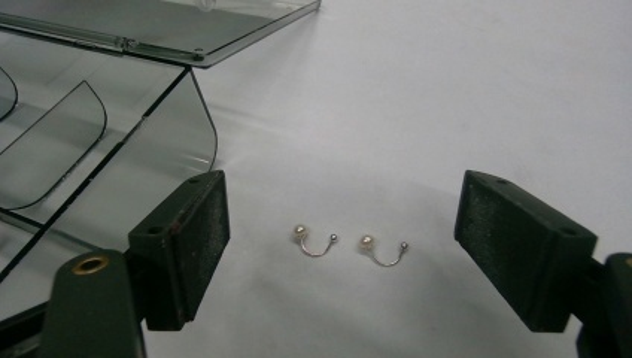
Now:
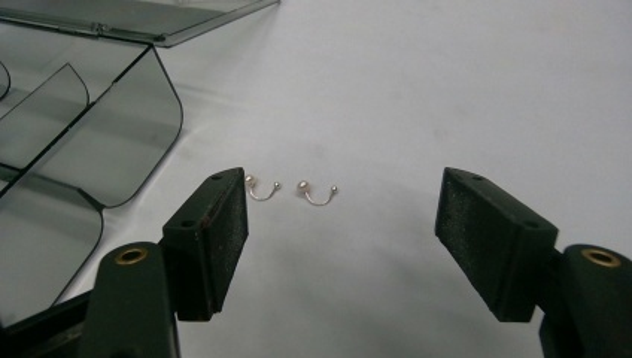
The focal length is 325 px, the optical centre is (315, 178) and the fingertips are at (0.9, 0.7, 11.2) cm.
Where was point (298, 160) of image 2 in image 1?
[356, 205]
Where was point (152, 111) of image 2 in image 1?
[185, 139]
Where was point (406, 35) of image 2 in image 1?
[467, 51]
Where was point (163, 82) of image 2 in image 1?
[198, 107]
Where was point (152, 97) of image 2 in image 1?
[186, 127]
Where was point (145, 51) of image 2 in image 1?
[182, 74]
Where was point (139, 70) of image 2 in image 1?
[174, 98]
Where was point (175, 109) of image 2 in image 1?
[208, 137]
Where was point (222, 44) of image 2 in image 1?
[256, 57]
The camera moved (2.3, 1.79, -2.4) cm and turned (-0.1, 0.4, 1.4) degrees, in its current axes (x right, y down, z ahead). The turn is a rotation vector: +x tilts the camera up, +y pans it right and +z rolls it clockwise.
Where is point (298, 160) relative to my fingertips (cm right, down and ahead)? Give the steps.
In image 1: (356, 205)
Lens distortion: small
With the camera's turn undone = (356, 205) rotated by (0.1, -0.4, -1.4) degrees = (354, 203)
Shift in x = 354 - 298 = 56 px
Pixels from centre = 354 - 315 = 39 px
Depth = (focal length * move right - pixels from centre * move ahead) / shift = (325 * 2.3 - 39 * (-2.4)) / 56 = (747.5 - (-93.6)) / 56 = 841.1 / 56 = 15.0 cm
Right of the camera = (x - centre x) * depth / focal length = (298 - 315) * 15.0 / 325 = -0.8 cm
Down from the camera = (y - centre y) * depth / focal length = (160 - 178) * 15.0 / 325 = -0.8 cm
From the fingertips = (right, down, depth) - fingertips = (-0.8, -0.8, 15.0) - (0.9, 0.7, 11.2) = (-1.7, -1.5, 3.8) cm
Is that point where the fingertips would close? no
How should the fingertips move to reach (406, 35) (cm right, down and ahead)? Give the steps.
In image 1: (467, 51)
Lens distortion: small
With the camera's turn undone = (467, 51) rotated by (0.1, -0.4, -1.4) degrees = (461, 47)
Shift in x = 461 - 406 = 55 px
Pixels from centre = 461 - 315 = 146 px
Depth = (focal length * move right - pixels from centre * move ahead) / shift = (325 * 2.3 - 146 * (-2.4)) / 55 = (747.5 - (-350.4)) / 55 = 1097.9 / 55 = 20.0 cm
Right of the camera = (x - centre x) * depth / focal length = (406 - 315) * 20.0 / 325 = 5.6 cm
Down from the camera = (y - centre y) * depth / focal length = (35 - 178) * 20.0 / 325 = -8.8 cm
From the fingertips = (right, down, depth) - fingertips = (5.6, -8.8, 20.0) - (0.9, 0.7, 11.2) = (4.7, -9.5, 8.8) cm
Is that point where the fingertips would close? no
